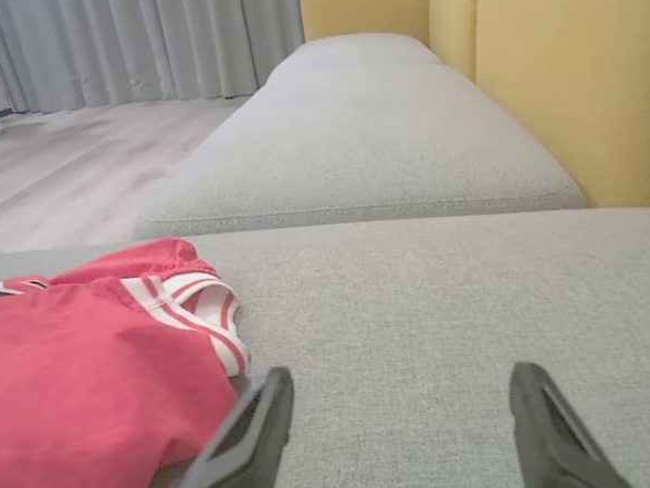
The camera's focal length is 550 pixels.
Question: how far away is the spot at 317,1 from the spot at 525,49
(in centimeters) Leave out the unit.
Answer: 200.6

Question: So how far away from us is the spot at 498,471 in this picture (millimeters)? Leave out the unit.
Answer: 196

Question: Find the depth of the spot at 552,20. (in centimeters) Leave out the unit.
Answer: 86.3

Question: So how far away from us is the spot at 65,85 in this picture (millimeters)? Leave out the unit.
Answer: 3899

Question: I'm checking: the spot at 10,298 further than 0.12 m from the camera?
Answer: Yes.

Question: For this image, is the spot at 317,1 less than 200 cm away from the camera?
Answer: No.

